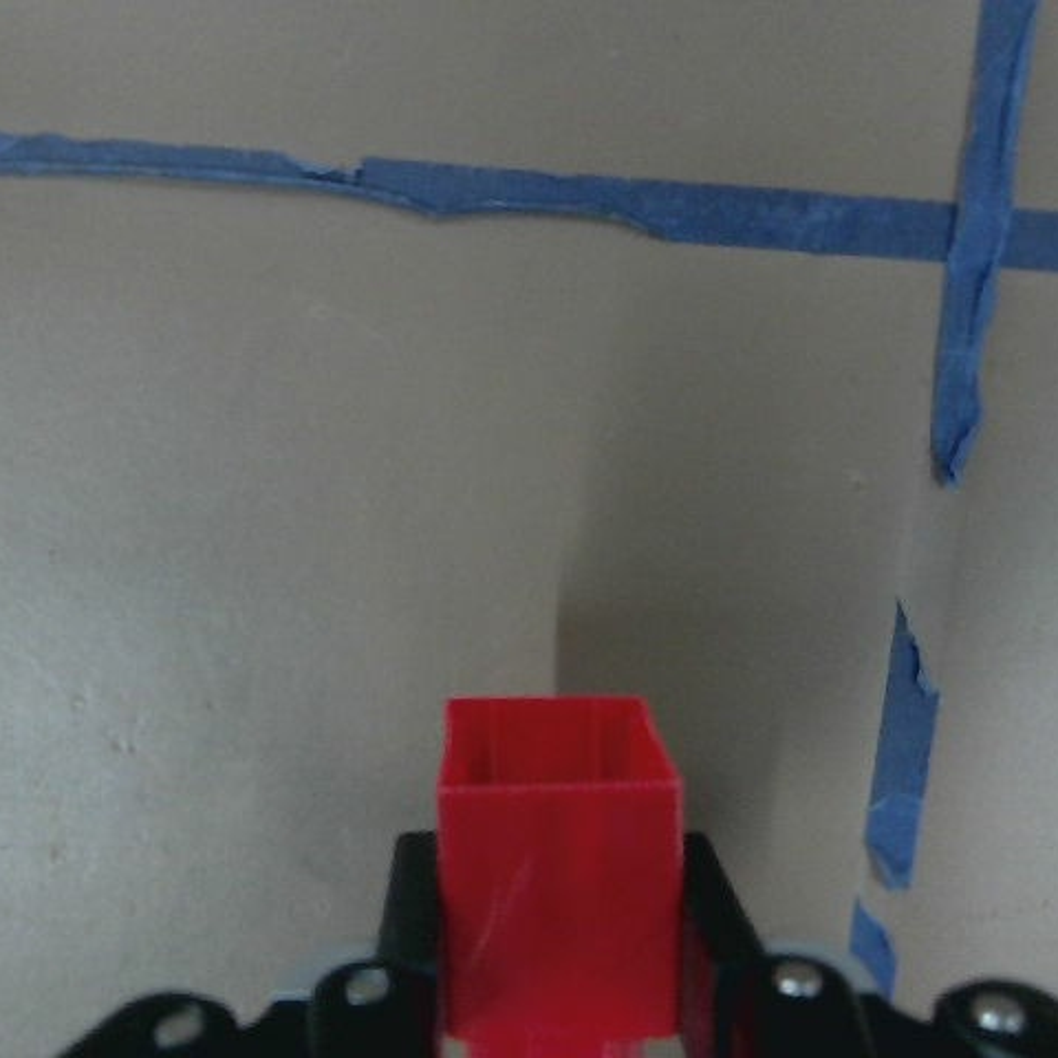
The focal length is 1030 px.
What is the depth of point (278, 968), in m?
0.20
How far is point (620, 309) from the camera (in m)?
0.18
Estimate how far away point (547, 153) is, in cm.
17.4
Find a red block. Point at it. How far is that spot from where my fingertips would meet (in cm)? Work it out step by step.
Where the fingertips would meet: pixel (551, 898), depth ≈ 16.0 cm
Red block: pixel (556, 787), depth ≈ 13.3 cm
Forward = object depth - fingertip depth = 13.3 - 16.0 = -2.7 cm
Right of the fingertips ≈ -0.1 cm
Down from the fingertips ≈ -2.4 cm
Distance = √(forward² + right² + down²) = √((-2.7)² + (-0.1)² + (-2.4)²) = 3.6 cm
